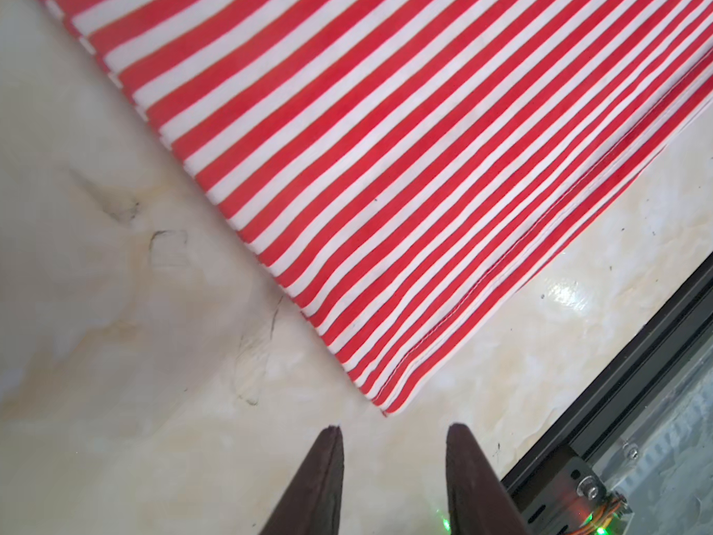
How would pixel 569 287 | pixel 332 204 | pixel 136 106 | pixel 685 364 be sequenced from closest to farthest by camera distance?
pixel 136 106, pixel 332 204, pixel 569 287, pixel 685 364

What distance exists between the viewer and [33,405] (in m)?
0.128

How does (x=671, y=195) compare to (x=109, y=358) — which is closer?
(x=109, y=358)

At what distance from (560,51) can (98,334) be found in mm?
198

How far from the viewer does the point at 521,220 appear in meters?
0.153

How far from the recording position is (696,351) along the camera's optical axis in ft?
0.770

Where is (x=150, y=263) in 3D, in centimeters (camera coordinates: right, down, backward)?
(-6.8, -0.2, -12.3)

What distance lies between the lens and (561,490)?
0.220 m

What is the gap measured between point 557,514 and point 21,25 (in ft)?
1.089

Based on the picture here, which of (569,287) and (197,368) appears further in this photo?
(569,287)

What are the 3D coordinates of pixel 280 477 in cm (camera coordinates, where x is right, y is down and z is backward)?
(-3.4, 8.9, -16.6)

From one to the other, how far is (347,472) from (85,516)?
10.3 cm

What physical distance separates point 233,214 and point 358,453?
0.404 ft

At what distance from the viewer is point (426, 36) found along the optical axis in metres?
0.117

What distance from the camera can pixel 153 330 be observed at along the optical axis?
0.428 ft

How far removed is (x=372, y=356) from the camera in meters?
0.154

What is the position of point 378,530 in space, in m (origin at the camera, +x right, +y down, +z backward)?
(0.014, 0.135, -0.197)

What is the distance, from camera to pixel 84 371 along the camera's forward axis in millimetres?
129

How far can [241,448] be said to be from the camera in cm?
15.6

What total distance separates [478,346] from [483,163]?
0.284 feet

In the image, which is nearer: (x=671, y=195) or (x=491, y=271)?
(x=491, y=271)

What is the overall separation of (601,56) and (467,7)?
0.069 metres

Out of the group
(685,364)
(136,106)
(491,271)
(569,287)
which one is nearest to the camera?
(136,106)
